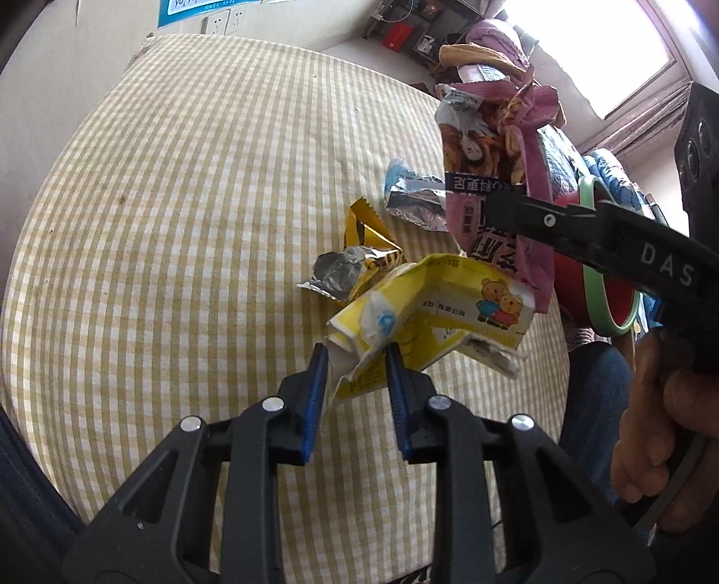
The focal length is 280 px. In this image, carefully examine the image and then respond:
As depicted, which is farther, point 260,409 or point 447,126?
point 447,126

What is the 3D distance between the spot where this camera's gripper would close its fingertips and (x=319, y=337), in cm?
2.8

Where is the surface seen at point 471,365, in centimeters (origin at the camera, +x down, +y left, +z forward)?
(6.4, -8.7, 19.2)

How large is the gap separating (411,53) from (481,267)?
2.49 meters

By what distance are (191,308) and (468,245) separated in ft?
0.49

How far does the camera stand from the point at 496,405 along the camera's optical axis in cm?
19.0

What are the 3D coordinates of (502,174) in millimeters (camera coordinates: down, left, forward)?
(-53, -71, 115)

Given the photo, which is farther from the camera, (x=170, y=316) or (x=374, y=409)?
(x=374, y=409)

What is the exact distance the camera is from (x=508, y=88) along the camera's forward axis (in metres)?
0.11

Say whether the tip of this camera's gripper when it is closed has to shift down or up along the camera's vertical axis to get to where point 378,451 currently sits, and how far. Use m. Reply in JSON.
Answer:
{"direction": "down", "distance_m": 0.063}

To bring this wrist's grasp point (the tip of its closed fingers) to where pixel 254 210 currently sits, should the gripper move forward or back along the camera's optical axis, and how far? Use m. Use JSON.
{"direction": "forward", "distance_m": 0.028}

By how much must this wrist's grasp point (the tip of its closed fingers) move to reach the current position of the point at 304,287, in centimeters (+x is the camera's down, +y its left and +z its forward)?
(-3.1, 3.0, 2.4)

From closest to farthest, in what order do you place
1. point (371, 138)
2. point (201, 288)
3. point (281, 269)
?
point (201, 288) < point (281, 269) < point (371, 138)

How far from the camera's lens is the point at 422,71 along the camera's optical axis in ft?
5.51

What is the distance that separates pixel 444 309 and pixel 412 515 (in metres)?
0.14

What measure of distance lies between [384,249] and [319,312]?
51mm

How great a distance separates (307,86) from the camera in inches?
9.04

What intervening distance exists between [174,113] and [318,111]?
13.1 cm

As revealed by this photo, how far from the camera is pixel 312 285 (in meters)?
0.14

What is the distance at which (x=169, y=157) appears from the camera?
0.14 meters

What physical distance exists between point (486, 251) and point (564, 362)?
25.3 centimetres

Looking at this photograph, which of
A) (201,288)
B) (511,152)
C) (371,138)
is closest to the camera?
(511,152)

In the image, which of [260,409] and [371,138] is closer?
[260,409]

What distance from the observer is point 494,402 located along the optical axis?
190mm

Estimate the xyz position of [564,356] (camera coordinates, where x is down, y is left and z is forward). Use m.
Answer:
(0.094, -0.258, 0.265)

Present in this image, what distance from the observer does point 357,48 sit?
138.6 centimetres

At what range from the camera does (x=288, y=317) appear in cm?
14.5
